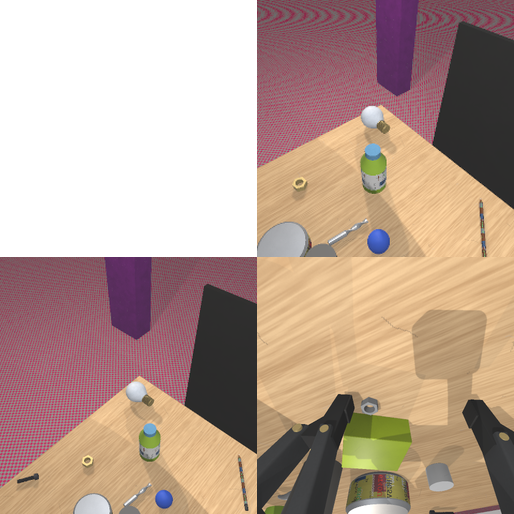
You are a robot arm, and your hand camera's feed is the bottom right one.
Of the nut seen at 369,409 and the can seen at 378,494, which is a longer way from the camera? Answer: can
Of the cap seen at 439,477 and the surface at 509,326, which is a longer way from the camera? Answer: cap seen at 439,477
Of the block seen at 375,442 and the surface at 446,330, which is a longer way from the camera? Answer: block seen at 375,442
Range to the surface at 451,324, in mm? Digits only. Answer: 85
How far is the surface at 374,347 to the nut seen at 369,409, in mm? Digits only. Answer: 54
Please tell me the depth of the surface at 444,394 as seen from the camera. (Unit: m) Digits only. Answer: 0.117
